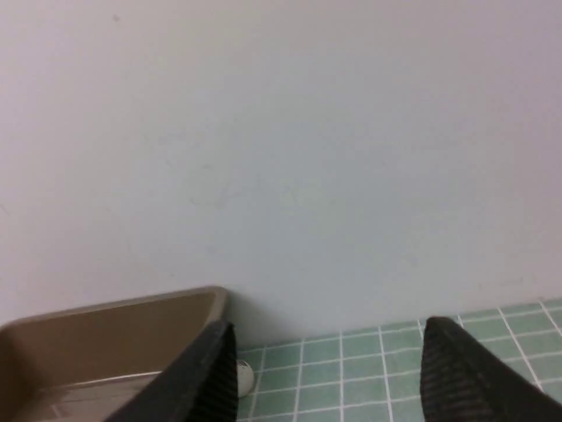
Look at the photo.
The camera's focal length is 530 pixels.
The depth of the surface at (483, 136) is 55.9 cm.
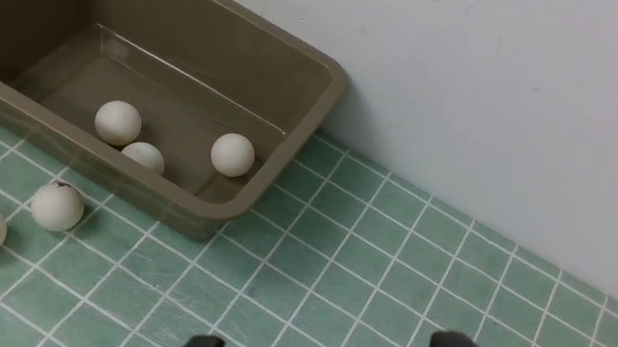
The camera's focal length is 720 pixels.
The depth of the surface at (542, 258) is 71.0 cm.
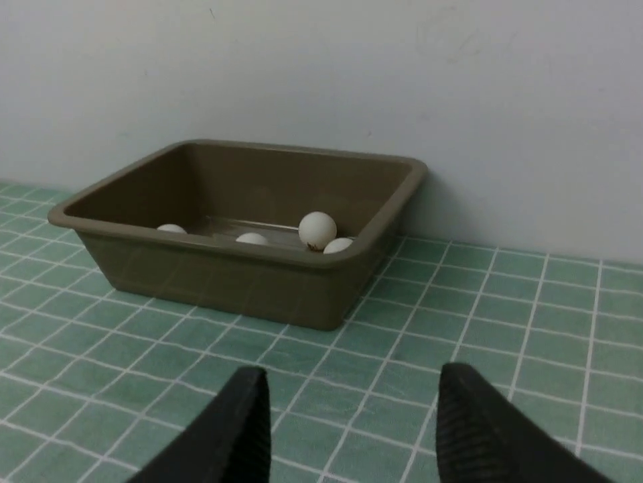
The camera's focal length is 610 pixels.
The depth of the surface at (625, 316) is 50.4 cm.
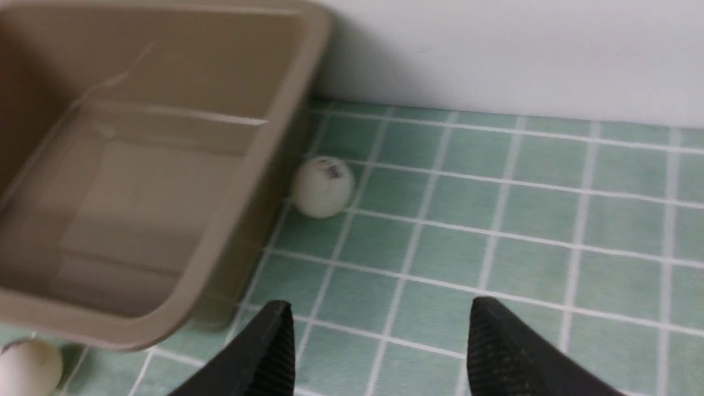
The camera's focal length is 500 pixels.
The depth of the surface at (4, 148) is 39.2 cm.
